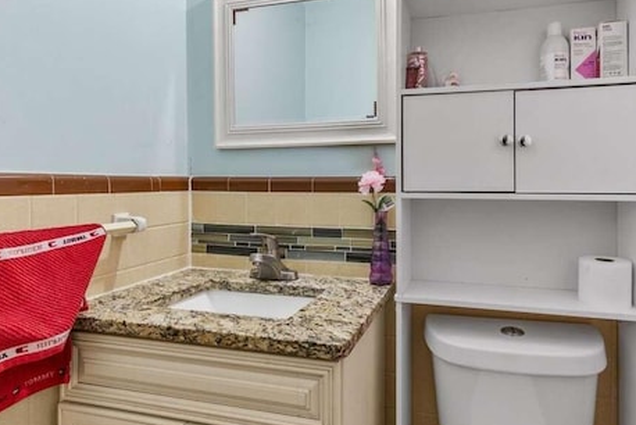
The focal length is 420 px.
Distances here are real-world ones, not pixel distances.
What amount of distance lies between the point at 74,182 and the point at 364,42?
2.94 ft

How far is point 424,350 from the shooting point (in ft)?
4.20

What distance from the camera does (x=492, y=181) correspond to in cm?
99

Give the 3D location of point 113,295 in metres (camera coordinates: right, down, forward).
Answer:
(-0.55, 0.22, 1.23)

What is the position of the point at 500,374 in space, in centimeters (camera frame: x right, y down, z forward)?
(44, 38, 99)

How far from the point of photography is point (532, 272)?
3.78ft

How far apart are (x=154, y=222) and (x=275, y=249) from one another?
1.26ft

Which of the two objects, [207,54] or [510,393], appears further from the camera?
[207,54]

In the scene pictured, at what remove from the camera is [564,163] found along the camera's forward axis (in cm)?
93

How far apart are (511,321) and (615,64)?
2.36 ft

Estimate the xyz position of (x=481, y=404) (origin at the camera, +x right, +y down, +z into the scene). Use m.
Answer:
(0.40, 0.46, 1.02)

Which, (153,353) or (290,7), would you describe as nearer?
(153,353)

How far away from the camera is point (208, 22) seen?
149 cm

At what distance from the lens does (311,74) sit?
1.36m

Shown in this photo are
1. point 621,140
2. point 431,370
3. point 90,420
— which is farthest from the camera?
point 431,370

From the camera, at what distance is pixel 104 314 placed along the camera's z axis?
1.04 metres

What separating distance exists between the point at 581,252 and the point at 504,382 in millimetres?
418

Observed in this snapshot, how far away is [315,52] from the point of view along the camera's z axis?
53.2 inches

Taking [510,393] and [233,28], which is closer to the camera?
[510,393]

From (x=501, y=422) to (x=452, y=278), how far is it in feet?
1.26

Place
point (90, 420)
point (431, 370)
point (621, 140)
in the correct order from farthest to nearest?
point (431, 370), point (90, 420), point (621, 140)

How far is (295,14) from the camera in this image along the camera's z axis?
137 cm

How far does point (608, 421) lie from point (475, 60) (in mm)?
1070
